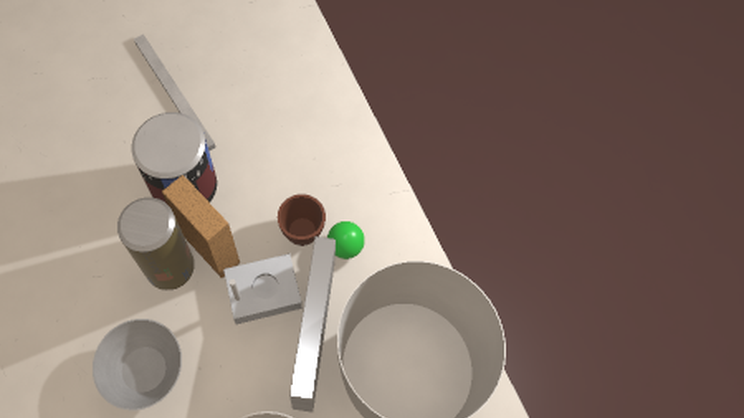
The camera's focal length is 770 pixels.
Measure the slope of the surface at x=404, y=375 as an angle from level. Roughly 0°.
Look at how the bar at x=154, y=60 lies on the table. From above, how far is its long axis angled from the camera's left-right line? Roughly 56°.
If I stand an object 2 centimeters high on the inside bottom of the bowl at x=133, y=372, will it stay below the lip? Yes.
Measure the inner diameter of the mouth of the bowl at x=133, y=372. Roughly 8 centimeters.
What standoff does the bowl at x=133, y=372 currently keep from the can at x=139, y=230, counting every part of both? Roughly 4 centimeters.
